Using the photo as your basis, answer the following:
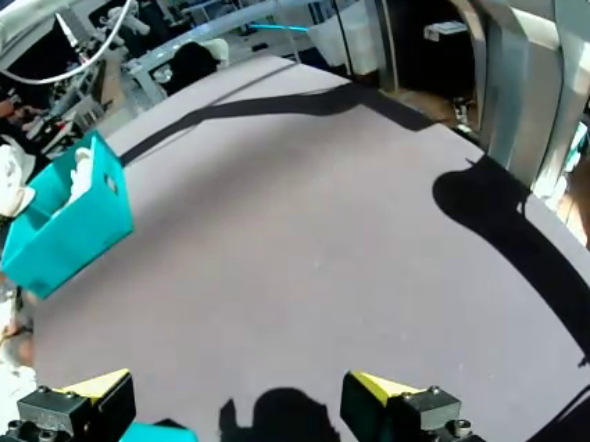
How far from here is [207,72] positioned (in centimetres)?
151.1

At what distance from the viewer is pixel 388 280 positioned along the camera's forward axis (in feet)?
1.177

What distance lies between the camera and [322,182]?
19.48 inches

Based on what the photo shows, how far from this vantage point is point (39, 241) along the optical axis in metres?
0.408

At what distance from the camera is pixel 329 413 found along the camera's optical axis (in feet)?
0.880

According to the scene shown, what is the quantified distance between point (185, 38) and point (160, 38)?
141.7 centimetres

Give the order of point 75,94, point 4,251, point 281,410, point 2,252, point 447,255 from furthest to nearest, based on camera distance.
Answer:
point 75,94
point 2,252
point 4,251
point 447,255
point 281,410

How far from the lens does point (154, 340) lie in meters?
0.366

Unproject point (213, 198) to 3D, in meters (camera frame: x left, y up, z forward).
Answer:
(0.150, 0.043, 0.531)

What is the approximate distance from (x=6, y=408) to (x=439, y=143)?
2291mm

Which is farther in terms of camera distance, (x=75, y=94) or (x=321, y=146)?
(x=75, y=94)

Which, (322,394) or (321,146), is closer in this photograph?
(322,394)

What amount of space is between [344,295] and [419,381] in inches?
5.62

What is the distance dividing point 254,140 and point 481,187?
460mm

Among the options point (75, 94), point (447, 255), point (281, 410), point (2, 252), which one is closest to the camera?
point (281, 410)

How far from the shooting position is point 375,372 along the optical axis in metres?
0.290

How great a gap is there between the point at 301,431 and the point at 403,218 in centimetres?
31.4

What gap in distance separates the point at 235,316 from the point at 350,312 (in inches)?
5.94

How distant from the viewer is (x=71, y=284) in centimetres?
48.2

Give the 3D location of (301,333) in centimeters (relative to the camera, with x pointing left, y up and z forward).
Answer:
(-1.1, -13.4, 33.7)

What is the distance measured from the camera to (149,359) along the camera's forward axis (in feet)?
1.136

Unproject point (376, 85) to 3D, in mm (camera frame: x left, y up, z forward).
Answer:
(-692, 1098, 2134)
